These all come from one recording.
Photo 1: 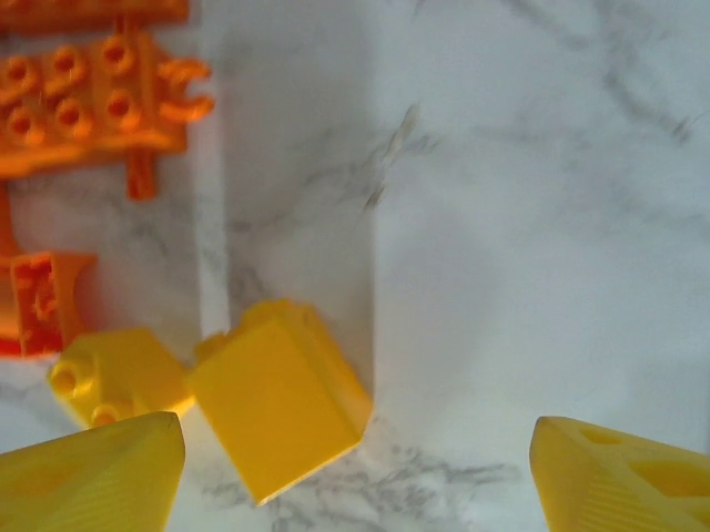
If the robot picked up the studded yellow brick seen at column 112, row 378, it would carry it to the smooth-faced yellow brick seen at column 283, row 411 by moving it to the right in the frame.
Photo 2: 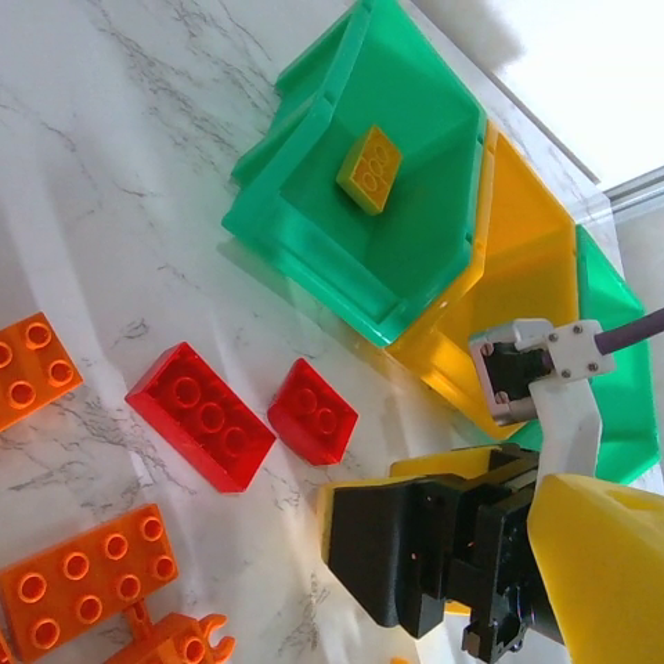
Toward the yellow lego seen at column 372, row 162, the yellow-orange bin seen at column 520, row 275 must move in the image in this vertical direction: up.
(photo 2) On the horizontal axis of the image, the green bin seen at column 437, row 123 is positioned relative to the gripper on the right.
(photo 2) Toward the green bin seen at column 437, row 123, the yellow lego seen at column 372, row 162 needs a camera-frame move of 46 mm to the right, 29 mm up and 7 mm forward.
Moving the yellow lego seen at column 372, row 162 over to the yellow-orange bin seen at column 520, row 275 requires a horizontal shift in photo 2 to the right.
